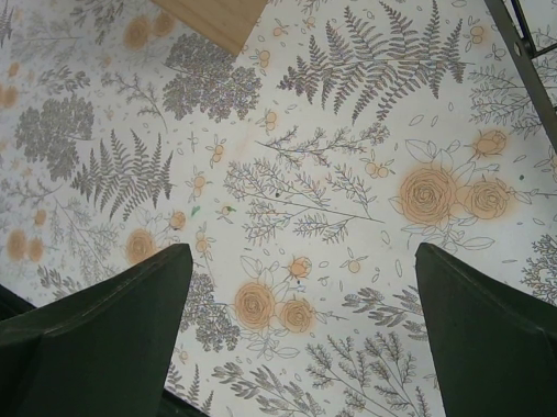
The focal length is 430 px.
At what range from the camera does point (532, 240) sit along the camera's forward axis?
0.887ft

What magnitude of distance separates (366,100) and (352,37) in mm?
57

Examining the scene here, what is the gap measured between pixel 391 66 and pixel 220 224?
0.20m

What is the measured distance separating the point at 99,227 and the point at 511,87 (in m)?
0.42

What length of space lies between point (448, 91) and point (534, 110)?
0.06 metres

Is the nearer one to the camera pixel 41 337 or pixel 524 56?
pixel 41 337

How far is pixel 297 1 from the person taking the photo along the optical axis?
1.241 feet

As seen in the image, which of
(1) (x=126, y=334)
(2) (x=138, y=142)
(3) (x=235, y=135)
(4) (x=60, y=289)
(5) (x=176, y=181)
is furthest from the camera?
(4) (x=60, y=289)

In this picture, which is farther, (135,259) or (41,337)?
(135,259)

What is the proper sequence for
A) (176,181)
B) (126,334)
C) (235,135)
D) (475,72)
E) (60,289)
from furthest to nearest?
(60,289) > (176,181) > (235,135) > (475,72) > (126,334)

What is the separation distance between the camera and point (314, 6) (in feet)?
1.21

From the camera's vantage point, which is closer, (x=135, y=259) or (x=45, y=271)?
(x=135, y=259)

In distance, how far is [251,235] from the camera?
382 mm

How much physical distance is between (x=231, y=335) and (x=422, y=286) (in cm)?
27.2

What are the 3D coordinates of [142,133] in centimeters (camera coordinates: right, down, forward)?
(-14.3, -8.0, 46.2)

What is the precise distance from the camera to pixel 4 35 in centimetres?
62.0

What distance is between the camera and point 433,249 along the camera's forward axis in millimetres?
132

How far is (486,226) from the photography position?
285 mm

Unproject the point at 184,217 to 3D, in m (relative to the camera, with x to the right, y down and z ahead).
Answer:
(-0.090, 0.009, 0.422)

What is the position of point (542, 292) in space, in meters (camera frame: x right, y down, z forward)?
(0.169, 0.054, 0.265)

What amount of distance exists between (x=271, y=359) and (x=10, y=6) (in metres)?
0.61

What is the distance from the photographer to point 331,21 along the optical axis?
0.36 metres

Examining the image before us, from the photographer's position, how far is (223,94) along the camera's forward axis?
1.348 ft
